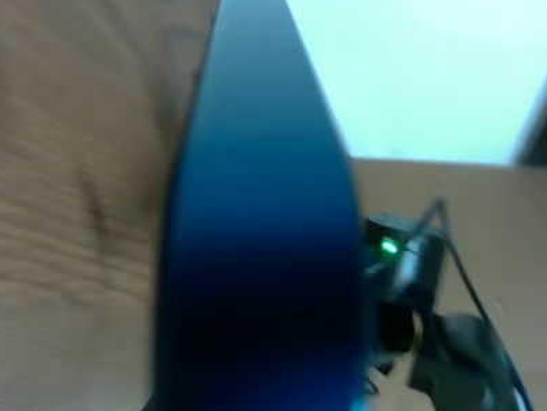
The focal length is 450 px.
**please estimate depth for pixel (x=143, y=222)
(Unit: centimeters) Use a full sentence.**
From the lens, pixel (x=143, y=222) is about 40.9 centimeters away.

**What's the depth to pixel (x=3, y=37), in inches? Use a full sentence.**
Seen from the camera, pixel (x=3, y=37) lies at a depth of 10.1 inches.

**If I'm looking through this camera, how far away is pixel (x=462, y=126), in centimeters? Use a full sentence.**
The estimated depth of pixel (x=462, y=126) from the camera is 83.7 centimeters.

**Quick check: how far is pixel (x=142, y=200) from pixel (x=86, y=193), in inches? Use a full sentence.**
Pixel (x=86, y=193) lies at a distance from pixel (x=142, y=200) of about 2.8 inches.

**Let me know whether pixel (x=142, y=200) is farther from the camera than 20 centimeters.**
Yes.

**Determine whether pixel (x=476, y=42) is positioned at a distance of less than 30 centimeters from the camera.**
No.

